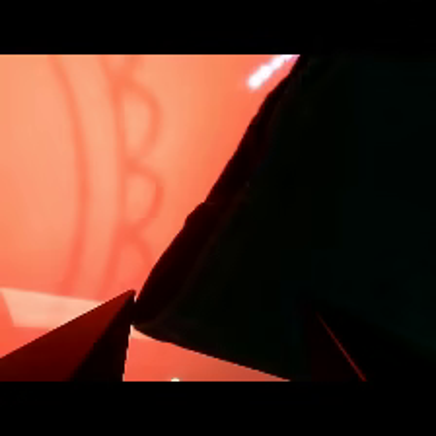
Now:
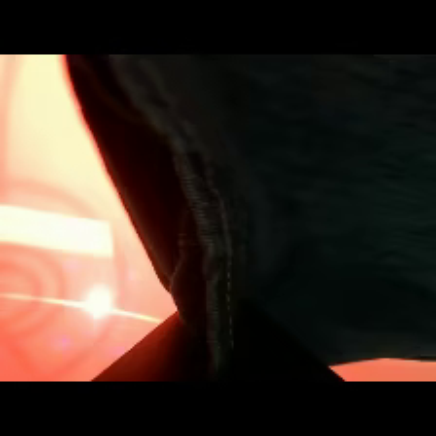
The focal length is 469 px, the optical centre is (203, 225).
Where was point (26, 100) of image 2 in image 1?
out of view
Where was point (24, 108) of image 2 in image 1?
out of view
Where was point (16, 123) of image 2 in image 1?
out of view
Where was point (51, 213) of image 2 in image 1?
out of view
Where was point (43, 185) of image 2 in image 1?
out of view
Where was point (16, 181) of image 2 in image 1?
out of view
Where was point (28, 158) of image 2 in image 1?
out of view
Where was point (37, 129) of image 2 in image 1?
out of view
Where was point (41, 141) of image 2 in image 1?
out of view
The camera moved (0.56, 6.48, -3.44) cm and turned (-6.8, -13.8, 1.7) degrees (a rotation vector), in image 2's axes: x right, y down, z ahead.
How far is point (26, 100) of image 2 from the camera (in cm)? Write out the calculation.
Match in image 1: out of view, so can't triangulate
Estimated depth ≈ 26.4 cm
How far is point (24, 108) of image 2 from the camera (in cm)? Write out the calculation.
Match in image 1: out of view, so can't triangulate
Estimated depth ≈ 26.6 cm
